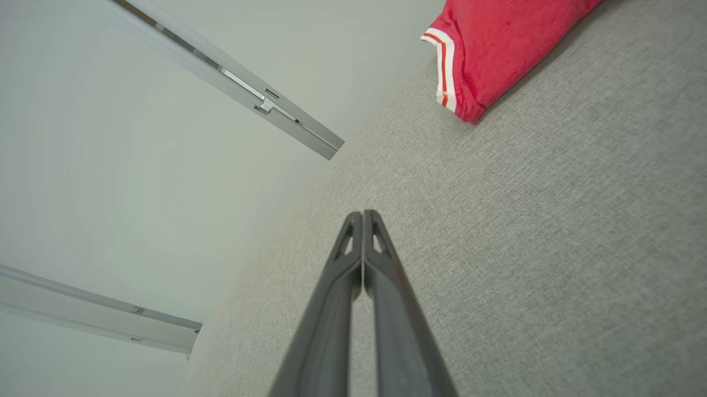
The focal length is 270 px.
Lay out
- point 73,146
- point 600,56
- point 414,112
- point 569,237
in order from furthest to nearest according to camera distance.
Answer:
1. point 73,146
2. point 414,112
3. point 600,56
4. point 569,237

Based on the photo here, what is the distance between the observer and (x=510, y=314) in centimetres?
14.2

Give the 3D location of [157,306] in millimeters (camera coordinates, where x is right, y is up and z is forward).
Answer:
(-782, -442, 1063)

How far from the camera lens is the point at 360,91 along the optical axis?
707mm

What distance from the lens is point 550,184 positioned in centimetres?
15.5

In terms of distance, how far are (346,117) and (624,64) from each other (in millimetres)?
632

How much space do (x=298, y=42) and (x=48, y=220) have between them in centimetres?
89.5

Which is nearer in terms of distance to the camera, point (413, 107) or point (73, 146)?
point (413, 107)

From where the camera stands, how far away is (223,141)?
2.385 feet

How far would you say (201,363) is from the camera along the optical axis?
45.9 cm

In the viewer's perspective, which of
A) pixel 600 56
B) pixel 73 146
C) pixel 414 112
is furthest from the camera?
pixel 73 146

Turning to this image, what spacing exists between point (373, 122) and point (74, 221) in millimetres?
966

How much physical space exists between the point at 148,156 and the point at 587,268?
0.893 m

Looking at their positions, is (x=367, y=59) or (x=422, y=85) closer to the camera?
(x=422, y=85)

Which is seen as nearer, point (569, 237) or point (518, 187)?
point (569, 237)

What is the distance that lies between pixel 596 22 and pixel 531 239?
16.3 centimetres

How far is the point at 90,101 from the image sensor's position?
1.989ft

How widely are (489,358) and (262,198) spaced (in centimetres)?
79.9

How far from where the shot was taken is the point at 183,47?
0.581 metres

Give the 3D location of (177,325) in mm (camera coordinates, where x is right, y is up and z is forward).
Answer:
(-743, -544, 1126)

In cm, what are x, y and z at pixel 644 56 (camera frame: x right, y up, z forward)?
(16.7, 8.0, 14.5)

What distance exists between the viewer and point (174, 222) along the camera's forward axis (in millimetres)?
849

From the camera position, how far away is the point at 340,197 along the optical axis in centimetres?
33.9
